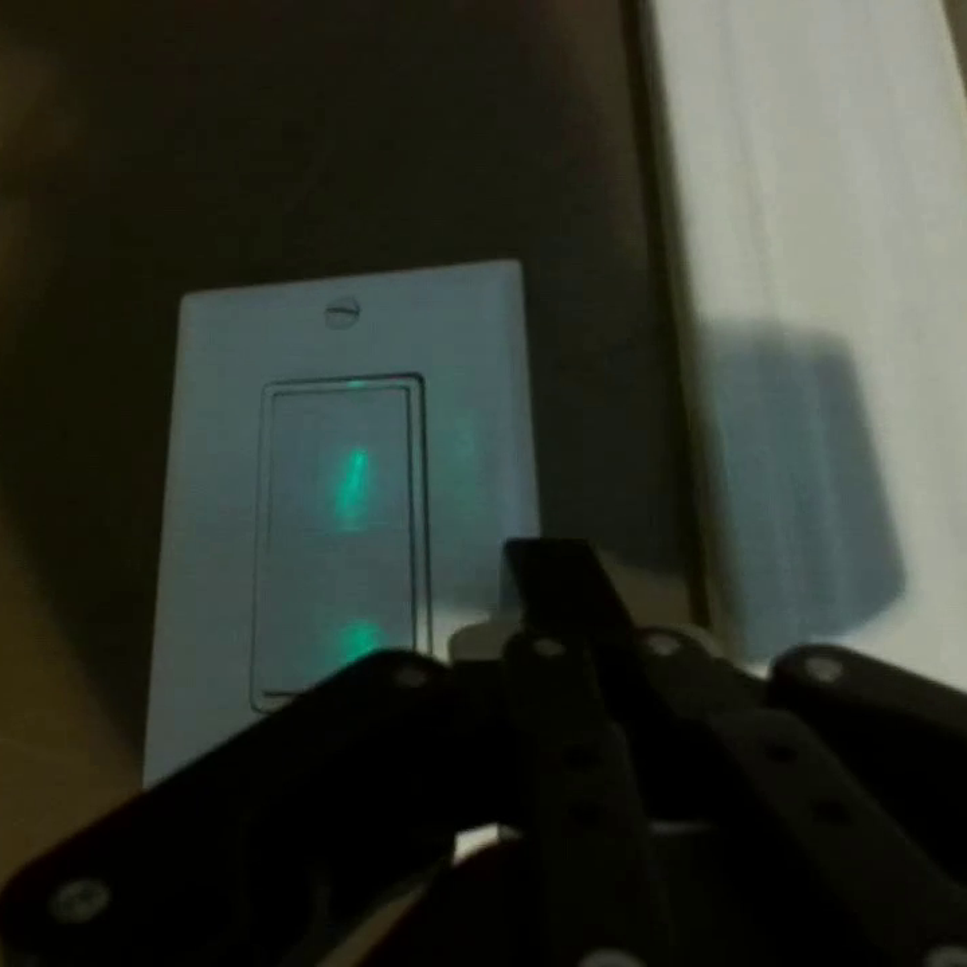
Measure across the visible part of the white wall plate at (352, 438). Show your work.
Real size ≈ 7.3 cm
Edge pixels: (163, 534), (536, 507)
Size in the image = √((536 − 163)² + (534 − 507)²) = 374 px
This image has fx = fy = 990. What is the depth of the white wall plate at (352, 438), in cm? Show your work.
Depth = focal length × real size / size in the image = 990 × 7.3 / 374 = 19.3 cm
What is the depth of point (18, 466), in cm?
21.4
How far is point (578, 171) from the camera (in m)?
0.21
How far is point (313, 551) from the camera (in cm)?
18.8
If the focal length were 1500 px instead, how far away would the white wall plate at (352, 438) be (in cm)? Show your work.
Depth = focal length × real size / size in the image = 1500 × 7.3 / 374 = 29.3 cm
